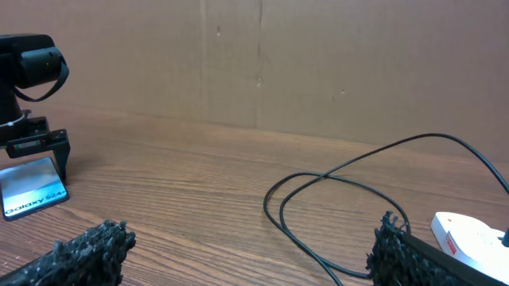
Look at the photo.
L/R offset from the gripper to the white adapter: Right by 25.2 cm.
approach-axis distance from fingertips to the white adapter: 15.3 cm.
Gripper-view vertical move to the white adapter: Down.
